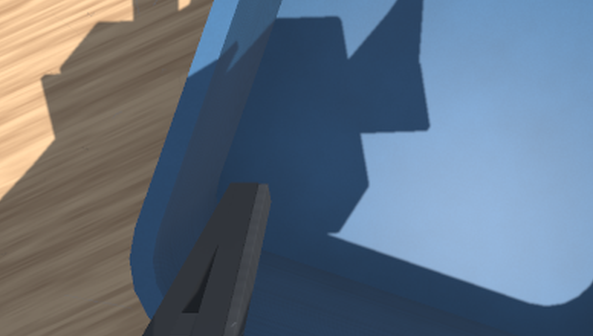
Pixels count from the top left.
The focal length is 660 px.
[request] What's the depth to the bin at pixel (526, 106)?
(A) 24.8 centimeters
(B) 36.9 centimeters
[reply] A
[request] The bin at pixel (526, 106) to point (25, 285), how far?
(A) 6.5 centimeters
(B) 20.7 centimeters
(C) 11.6 centimeters
[reply] B
[request] Would point (515, 184) be more than 20 centimeters from the camera in this shot?
(A) Yes
(B) No
[reply] A
[request] What distance separates point (390, 185) from the camera?
(A) 25.8 centimeters
(B) 5.9 centimeters
(C) 12.3 centimeters
(D) 2.8 centimeters
[reply] A
